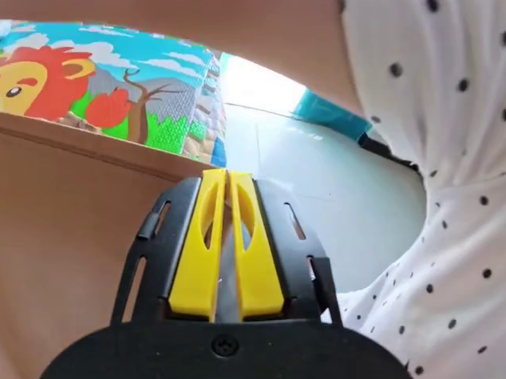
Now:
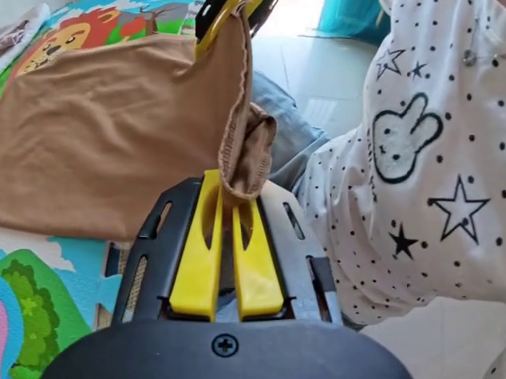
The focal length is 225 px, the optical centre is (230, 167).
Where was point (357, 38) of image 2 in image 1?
[330, 127]
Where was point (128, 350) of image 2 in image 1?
on the gripper
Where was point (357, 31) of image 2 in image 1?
[331, 119]
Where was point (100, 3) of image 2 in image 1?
[73, 38]
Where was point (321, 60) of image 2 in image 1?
[294, 148]
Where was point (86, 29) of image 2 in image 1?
[41, 80]
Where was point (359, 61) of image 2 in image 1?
[330, 154]
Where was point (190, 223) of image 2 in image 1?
moved
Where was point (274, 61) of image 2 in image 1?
[247, 142]
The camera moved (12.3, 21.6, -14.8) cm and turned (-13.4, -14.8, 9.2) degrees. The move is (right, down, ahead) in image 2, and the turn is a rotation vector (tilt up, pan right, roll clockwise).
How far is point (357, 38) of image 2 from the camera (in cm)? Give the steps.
Match in image 1: (330, 127)
Lens distortion: too large to triangulate
Depth by eye ≈ 174.9 cm
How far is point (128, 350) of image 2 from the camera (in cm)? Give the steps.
Match in image 1: it moves with the camera, so can't triangulate
Depth by eye ≈ 4.2 cm
